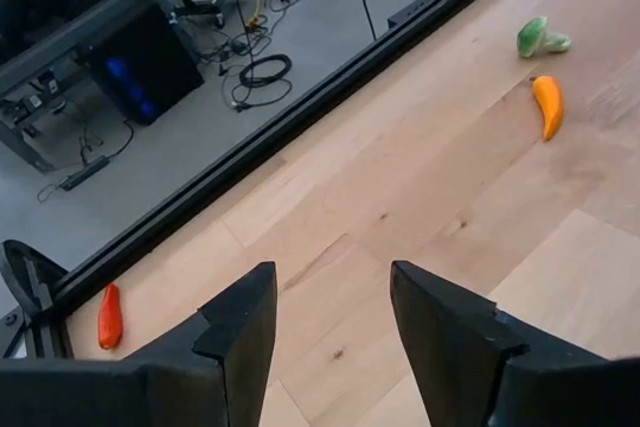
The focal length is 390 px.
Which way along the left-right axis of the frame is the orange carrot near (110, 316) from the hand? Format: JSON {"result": "left"}
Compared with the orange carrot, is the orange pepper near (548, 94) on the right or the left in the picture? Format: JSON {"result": "right"}
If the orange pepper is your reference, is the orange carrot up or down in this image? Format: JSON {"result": "down"}
